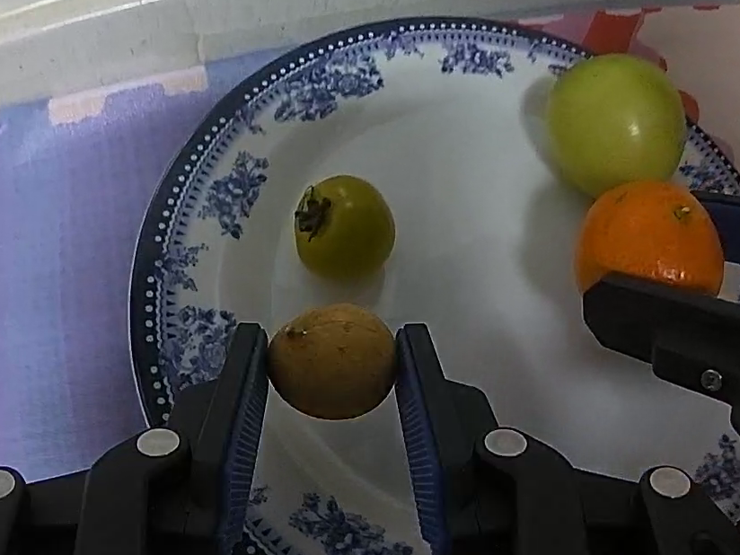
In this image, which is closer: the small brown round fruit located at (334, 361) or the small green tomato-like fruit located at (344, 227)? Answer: The small brown round fruit
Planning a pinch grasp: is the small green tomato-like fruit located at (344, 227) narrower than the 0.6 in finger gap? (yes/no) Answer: No
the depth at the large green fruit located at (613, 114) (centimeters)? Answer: Roughly 14.9 cm
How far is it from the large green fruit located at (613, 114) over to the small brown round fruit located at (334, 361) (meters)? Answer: Roughly 0.110 m
